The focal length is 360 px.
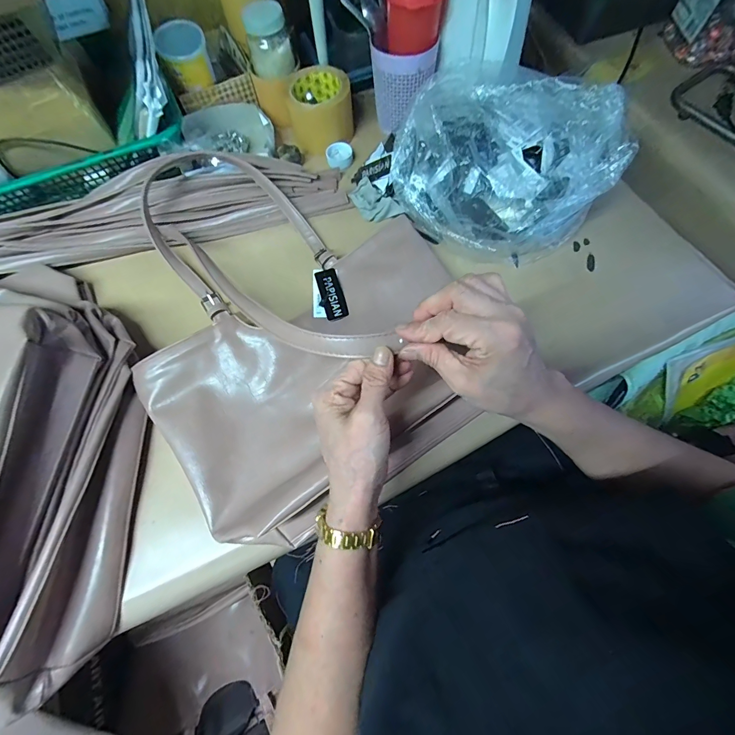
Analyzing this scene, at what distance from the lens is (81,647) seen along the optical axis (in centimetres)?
34.5

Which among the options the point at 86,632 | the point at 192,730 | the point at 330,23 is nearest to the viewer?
the point at 86,632

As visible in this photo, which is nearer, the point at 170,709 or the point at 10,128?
the point at 10,128

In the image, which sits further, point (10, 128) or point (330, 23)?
point (330, 23)

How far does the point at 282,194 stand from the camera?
1.701 feet

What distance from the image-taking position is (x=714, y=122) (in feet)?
1.966

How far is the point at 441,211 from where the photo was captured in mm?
484

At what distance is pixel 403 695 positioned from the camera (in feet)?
0.646

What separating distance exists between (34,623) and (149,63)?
2.163ft

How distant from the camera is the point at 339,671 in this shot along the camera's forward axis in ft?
0.840

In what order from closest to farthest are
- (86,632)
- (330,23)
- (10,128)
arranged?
(86,632) → (10,128) → (330,23)

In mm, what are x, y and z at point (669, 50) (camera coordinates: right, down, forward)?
(578, -607, 692)

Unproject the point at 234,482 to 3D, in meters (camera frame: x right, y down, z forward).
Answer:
(-0.146, 0.126, 0.396)

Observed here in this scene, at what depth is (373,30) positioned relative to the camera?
52.6 cm

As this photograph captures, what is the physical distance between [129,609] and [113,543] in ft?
0.233

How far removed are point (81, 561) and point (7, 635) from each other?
0.067 m

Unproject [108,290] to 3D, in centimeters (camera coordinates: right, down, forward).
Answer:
(-36.9, -10.9, 51.4)

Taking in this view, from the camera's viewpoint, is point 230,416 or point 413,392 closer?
point 413,392

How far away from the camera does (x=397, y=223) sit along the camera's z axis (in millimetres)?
504

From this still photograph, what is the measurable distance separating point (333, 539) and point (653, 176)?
0.828 meters

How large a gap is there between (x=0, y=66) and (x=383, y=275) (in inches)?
21.17

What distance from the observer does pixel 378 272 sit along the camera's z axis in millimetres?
471

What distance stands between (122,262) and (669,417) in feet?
2.694
